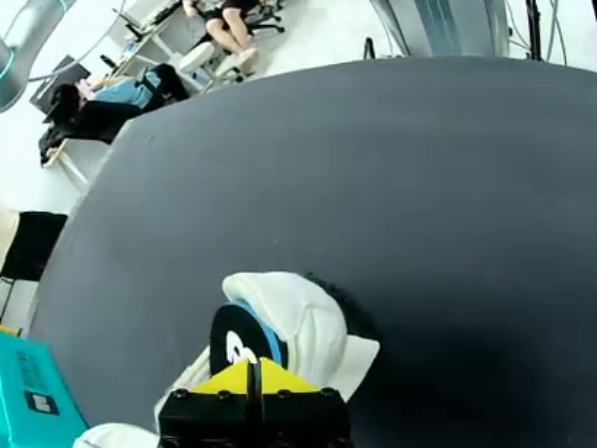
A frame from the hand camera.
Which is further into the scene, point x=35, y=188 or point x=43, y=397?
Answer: point x=35, y=188
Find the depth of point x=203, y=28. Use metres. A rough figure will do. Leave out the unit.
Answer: 2.8
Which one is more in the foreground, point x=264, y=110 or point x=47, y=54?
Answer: point x=264, y=110
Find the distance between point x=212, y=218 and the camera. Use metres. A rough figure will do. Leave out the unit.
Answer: 0.4
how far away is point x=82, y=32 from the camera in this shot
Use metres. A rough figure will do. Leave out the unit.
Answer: 2.1
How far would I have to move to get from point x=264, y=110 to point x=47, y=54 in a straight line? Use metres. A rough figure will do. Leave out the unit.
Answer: 3.0
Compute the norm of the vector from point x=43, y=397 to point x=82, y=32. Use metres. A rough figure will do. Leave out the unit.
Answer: 3.3
